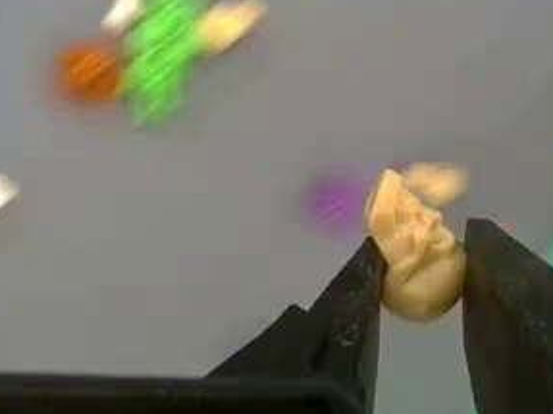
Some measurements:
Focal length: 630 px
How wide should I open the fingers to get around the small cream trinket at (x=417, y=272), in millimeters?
12 mm.
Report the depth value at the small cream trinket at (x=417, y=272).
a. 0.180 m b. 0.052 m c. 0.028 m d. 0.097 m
d
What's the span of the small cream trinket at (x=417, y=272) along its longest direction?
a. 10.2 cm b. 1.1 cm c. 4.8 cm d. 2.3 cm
d
